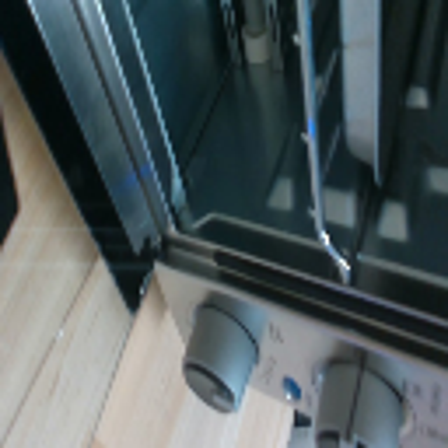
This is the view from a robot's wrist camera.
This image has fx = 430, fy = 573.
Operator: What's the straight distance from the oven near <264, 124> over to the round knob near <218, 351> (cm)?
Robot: roughly 8.4 cm
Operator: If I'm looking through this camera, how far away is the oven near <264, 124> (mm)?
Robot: roughly 209 mm
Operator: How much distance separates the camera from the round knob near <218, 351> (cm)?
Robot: roughly 18.9 cm
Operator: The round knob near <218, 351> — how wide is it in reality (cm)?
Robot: roughly 2.7 cm
